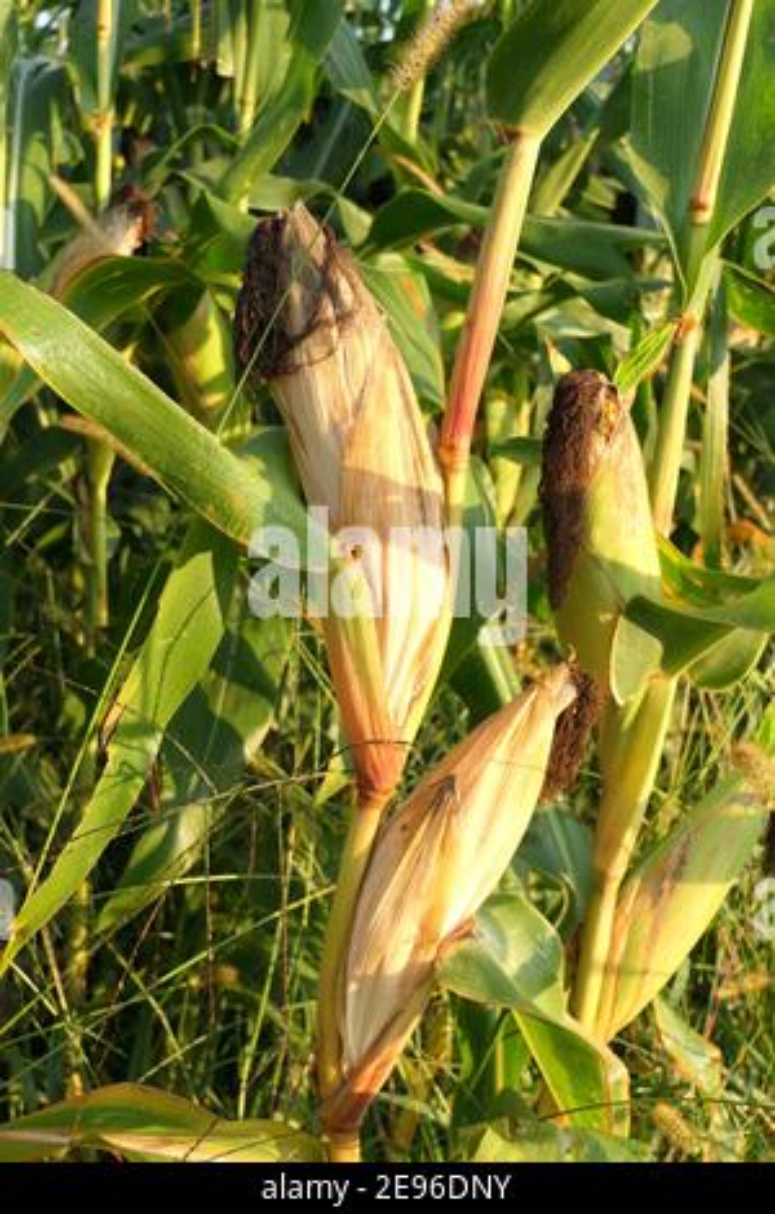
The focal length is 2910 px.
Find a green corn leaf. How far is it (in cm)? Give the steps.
Pixel: (215, 765)
Endpoints: (109, 931), (275, 618)
Size in pixels = √((275 - 109)² + (931 - 618)²) = 354 px
Actual size ≈ 17.3 cm
Distance = focal length × actual size / size in pixels = 2910 × 17.3 / 354 = 142.2 cm
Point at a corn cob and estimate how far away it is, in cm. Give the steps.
Pixel: (352, 476)
Endpoints: (295, 207), (393, 786)
Size in pixels = √((393 - 295)² + (786 - 207)²) = 587 px
Actual size ≈ 23.8 cm
Distance = focal length × actual size / size in pixels = 2910 × 23.8 / 587 = 118.0 cm
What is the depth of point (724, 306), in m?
1.501
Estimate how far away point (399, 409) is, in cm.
118.3
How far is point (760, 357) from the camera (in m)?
1.908
